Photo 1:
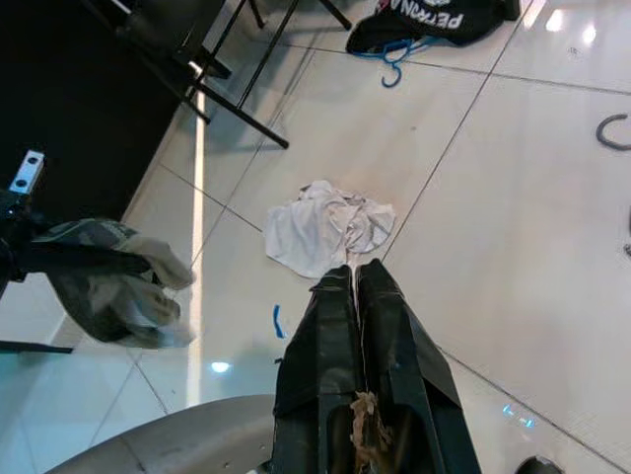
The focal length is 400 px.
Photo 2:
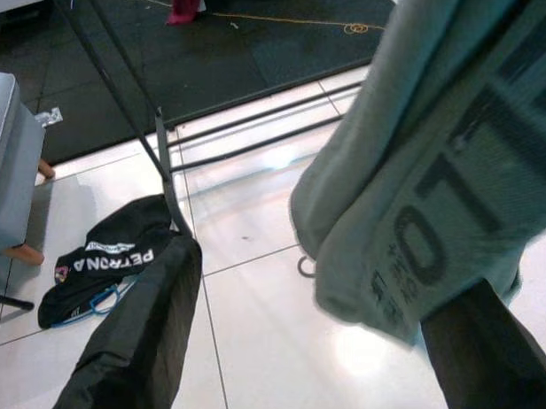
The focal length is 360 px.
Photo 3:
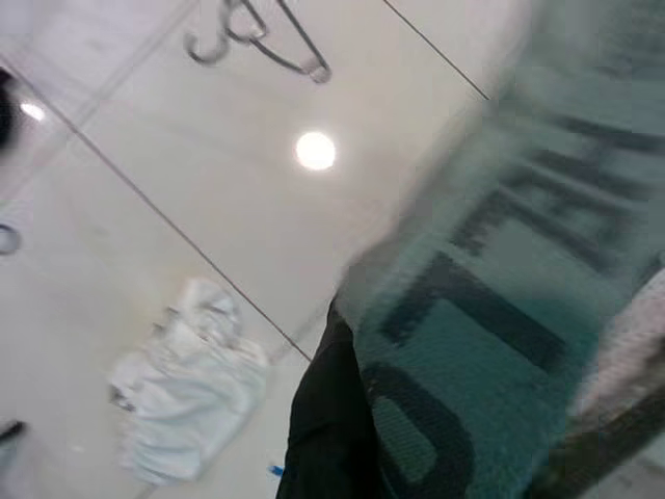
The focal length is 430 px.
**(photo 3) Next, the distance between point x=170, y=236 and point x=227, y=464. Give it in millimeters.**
413 mm

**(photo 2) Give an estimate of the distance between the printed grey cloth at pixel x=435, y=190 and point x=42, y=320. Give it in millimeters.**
1051 mm

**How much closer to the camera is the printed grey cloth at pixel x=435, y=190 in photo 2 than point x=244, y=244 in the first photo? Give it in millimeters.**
1037 mm

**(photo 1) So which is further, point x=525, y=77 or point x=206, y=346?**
Point x=206, y=346

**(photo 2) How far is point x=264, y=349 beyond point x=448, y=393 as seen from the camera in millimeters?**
698 mm

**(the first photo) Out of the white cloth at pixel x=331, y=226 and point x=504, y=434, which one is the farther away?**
The white cloth at pixel x=331, y=226

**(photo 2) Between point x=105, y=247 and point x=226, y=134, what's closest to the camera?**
Point x=105, y=247

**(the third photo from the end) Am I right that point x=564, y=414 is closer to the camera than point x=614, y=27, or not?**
Yep

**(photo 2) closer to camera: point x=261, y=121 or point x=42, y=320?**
Point x=42, y=320

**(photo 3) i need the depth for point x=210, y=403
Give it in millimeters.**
702 mm

